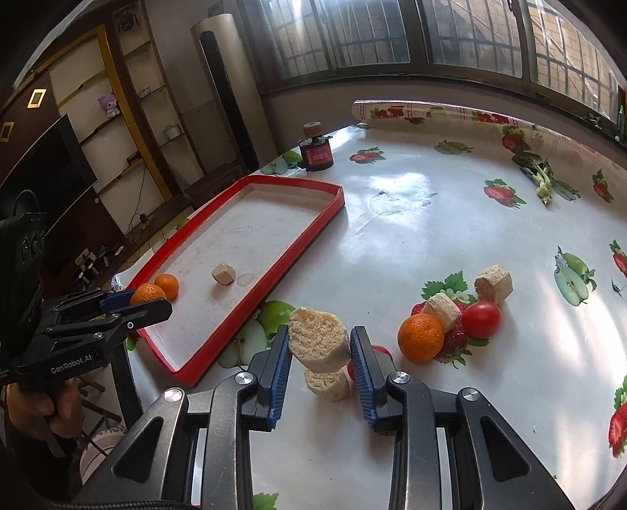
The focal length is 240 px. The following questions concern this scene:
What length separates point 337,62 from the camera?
1249mm

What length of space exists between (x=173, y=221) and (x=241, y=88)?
1.168 metres

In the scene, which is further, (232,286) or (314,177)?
(314,177)

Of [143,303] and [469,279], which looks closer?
[143,303]

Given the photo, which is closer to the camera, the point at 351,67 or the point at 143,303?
the point at 143,303

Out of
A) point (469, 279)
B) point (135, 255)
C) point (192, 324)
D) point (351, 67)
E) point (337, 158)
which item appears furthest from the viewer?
point (135, 255)

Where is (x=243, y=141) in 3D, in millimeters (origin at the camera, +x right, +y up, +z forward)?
(-633, 1061, 1727)

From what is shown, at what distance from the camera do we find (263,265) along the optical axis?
0.920 feet

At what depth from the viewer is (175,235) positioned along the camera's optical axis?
32.8 cm

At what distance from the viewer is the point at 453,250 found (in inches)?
9.28

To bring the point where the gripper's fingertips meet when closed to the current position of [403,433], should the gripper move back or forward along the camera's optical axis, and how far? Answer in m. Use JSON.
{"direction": "back", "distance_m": 0.076}

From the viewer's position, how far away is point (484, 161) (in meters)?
0.364

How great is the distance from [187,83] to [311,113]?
1095mm

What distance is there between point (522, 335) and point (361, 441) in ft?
0.542

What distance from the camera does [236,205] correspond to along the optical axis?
15.62 inches

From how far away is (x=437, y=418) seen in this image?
0.207 ft

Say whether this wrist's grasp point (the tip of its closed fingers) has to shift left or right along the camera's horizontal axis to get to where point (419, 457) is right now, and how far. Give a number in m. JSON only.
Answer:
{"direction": "right", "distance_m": 0.024}

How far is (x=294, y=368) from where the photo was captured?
190 mm

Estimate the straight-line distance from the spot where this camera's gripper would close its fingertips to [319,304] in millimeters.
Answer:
100

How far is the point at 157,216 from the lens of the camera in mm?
1620

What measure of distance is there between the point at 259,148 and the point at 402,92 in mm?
1252

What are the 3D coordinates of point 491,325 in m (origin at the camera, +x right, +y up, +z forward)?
(0.134, -0.043, 0.150)

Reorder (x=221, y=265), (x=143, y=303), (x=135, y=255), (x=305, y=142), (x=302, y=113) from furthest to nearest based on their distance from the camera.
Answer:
(x=302, y=113), (x=135, y=255), (x=305, y=142), (x=221, y=265), (x=143, y=303)

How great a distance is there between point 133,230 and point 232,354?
2.080 metres

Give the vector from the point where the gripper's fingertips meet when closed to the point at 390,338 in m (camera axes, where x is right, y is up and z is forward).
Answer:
(0.058, -0.020, 0.061)

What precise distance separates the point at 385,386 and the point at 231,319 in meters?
0.166

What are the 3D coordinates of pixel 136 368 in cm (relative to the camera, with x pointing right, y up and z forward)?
(-21.0, -11.3, 20.0)
